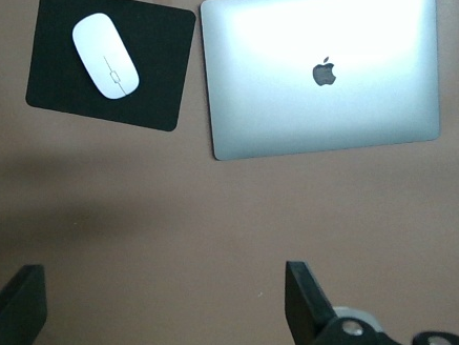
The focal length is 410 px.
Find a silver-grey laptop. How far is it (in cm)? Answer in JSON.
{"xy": [319, 68], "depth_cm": 53.2}
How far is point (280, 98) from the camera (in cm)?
53.7
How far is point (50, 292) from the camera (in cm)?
58.0
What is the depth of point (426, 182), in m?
0.554
